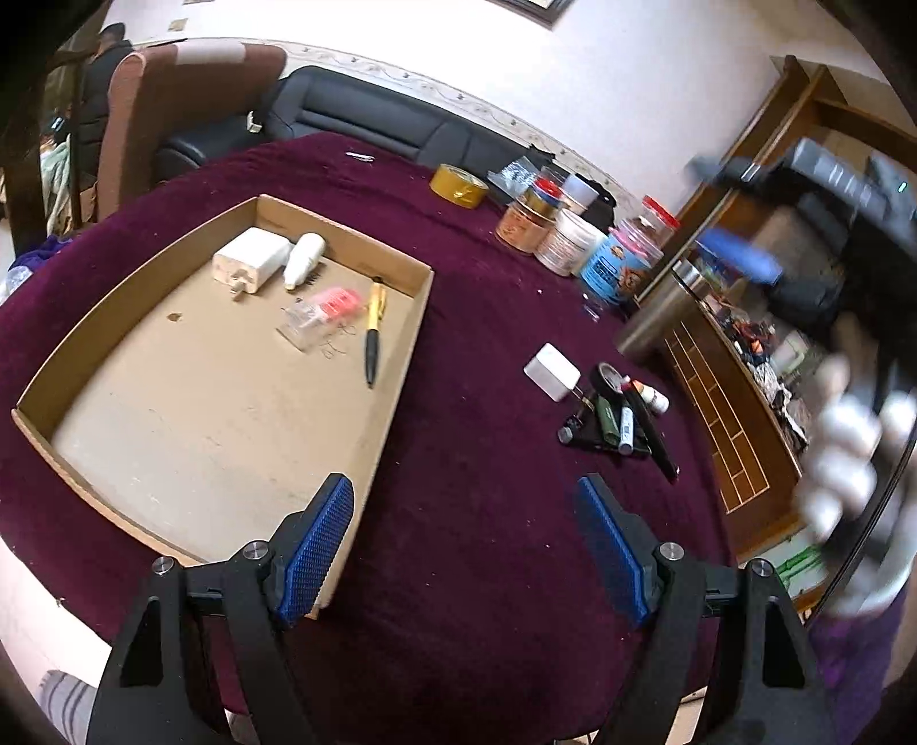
How wide must the gripper open to fit around the white charger block at (549, 368) (inches)?

1.9

Distance of the white charger block at (549, 368) relative to the cardboard tray at (173, 410) (inches)?

12.3

